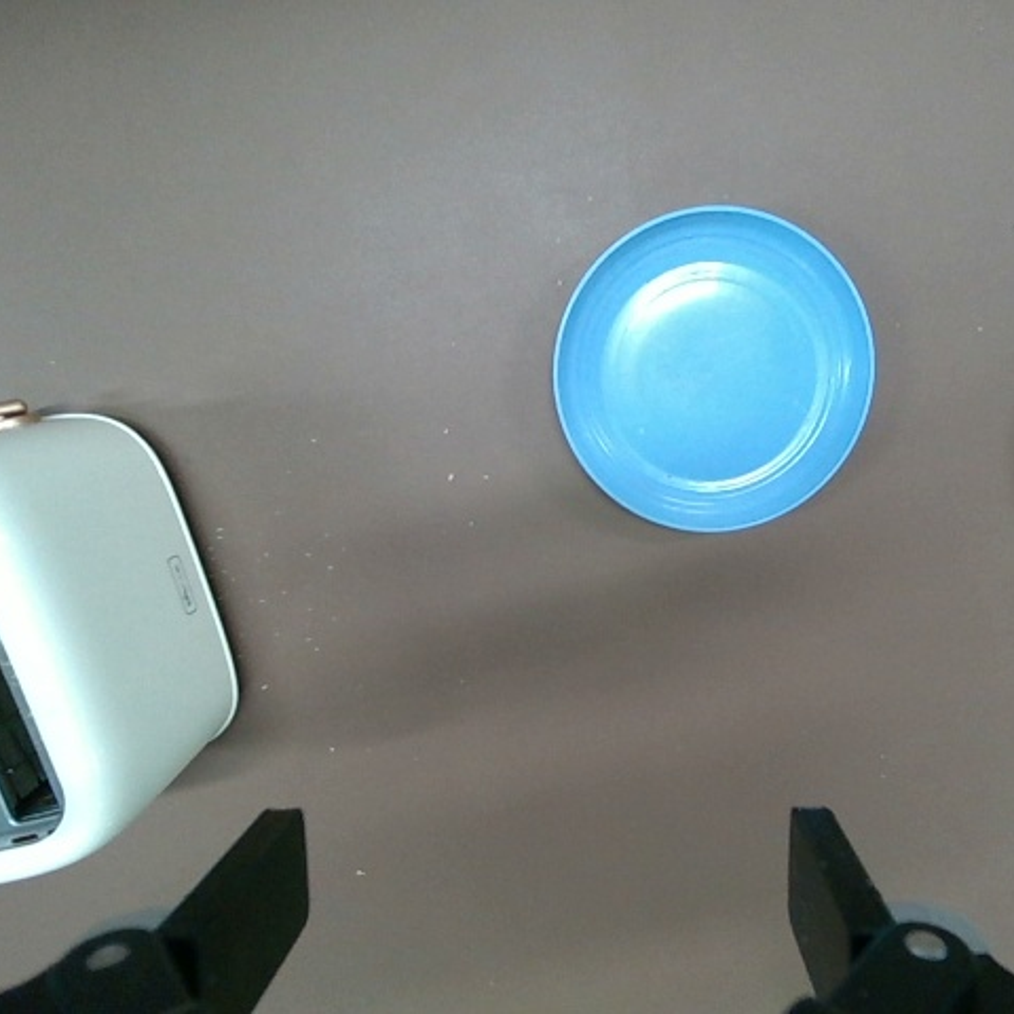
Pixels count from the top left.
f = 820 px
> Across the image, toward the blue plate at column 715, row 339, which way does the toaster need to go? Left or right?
right
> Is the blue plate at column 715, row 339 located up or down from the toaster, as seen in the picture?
up
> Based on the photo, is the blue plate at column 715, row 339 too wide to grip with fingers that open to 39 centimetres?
no
